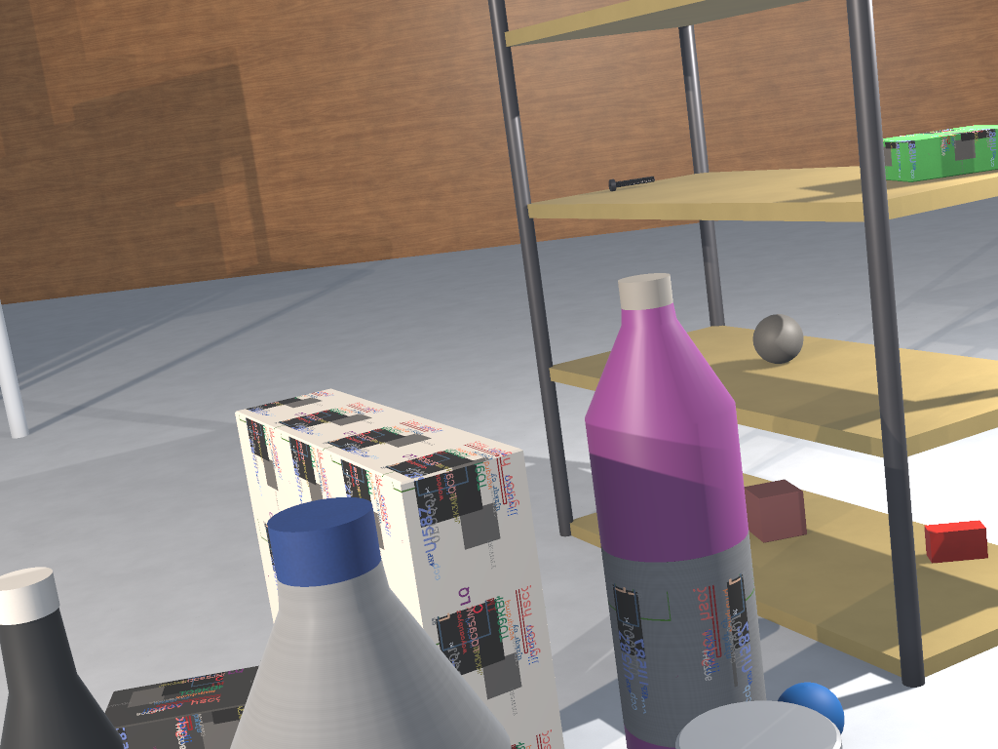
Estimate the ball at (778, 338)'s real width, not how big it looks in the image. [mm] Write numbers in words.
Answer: Forty-two millimetres
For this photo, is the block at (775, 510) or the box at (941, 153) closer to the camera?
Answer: The box
